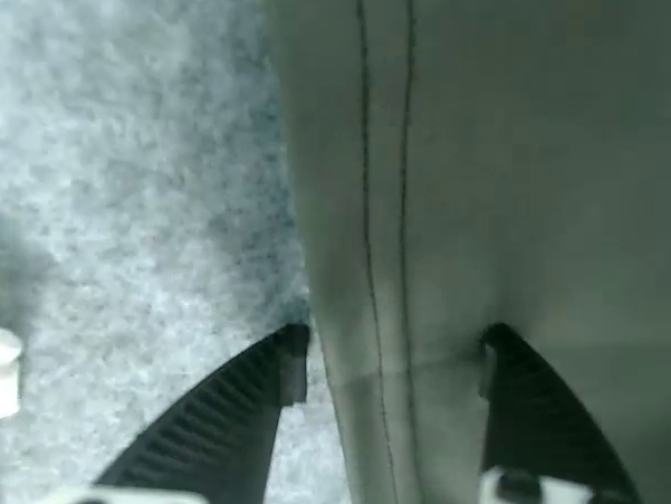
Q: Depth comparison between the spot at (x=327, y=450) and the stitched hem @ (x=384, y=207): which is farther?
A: Looks like the spot at (x=327, y=450).
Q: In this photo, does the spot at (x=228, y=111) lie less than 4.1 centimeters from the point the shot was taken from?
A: no
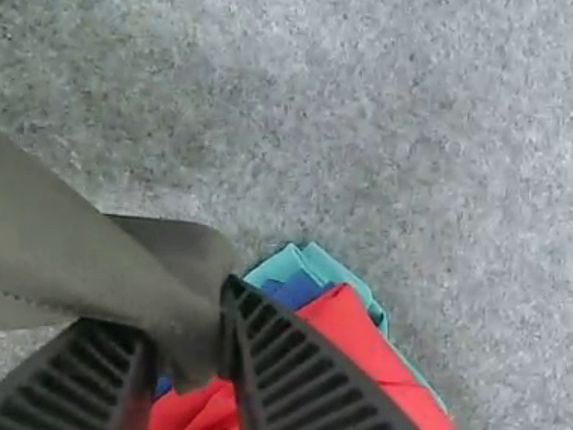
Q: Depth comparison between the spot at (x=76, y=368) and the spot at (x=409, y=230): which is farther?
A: Looks like the spot at (x=409, y=230).
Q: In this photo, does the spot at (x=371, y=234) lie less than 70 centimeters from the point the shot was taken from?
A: yes
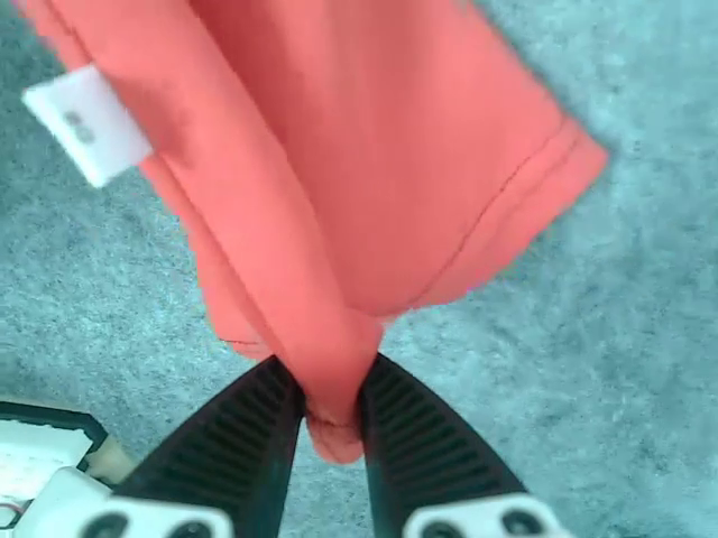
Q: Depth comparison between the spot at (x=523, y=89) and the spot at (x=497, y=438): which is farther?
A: Looks like the spot at (x=497, y=438).
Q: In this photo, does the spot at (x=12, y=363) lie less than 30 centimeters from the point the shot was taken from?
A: yes
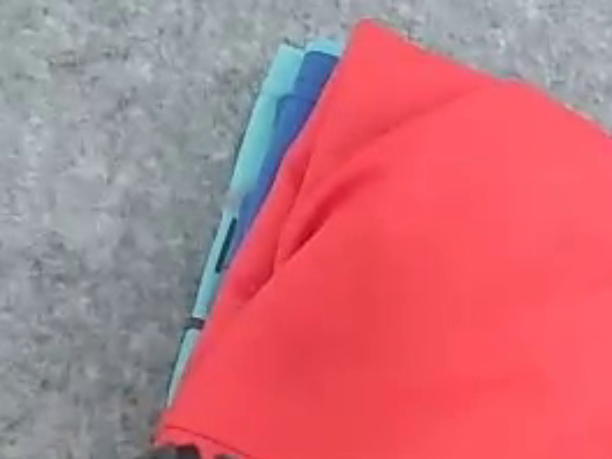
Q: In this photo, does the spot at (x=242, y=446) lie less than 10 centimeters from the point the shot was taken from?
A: no
